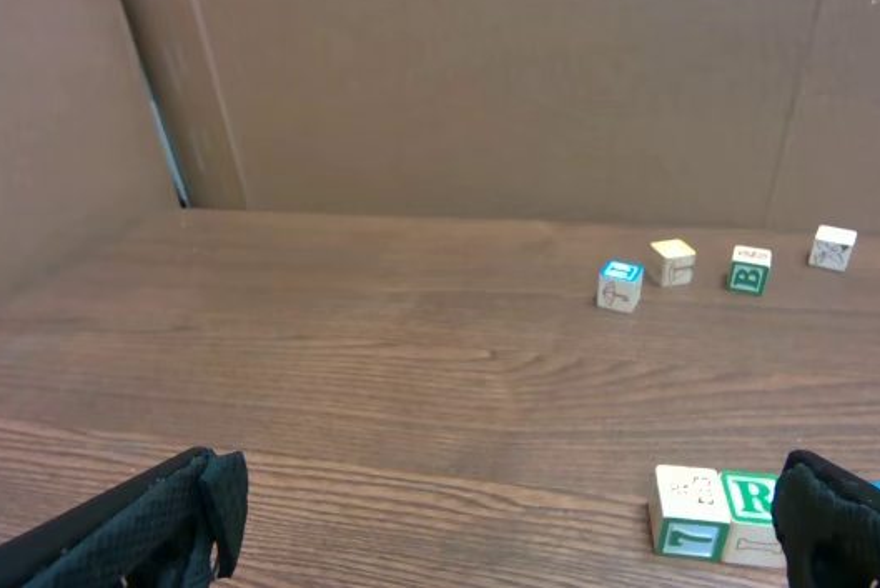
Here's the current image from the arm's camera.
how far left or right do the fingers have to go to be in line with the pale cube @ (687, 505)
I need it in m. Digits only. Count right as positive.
0.093
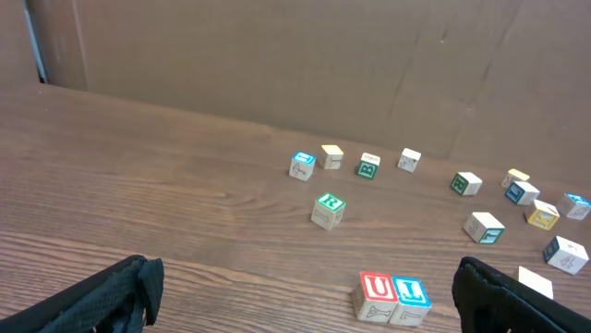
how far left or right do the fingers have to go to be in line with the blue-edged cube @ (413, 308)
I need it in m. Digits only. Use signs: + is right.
0.103
